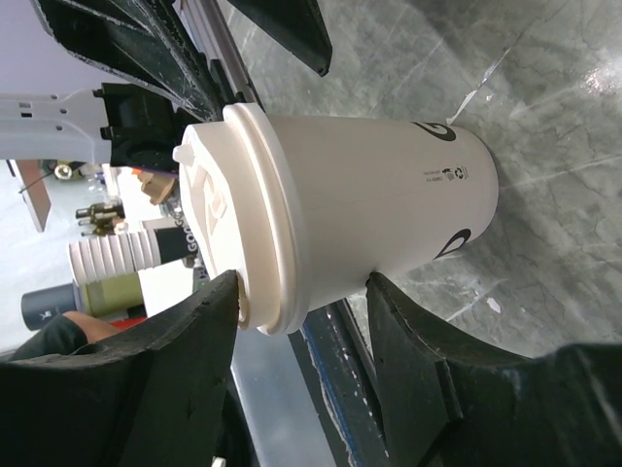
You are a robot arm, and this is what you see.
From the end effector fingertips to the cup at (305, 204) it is 39 mm.
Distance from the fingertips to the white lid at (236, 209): 46 mm.
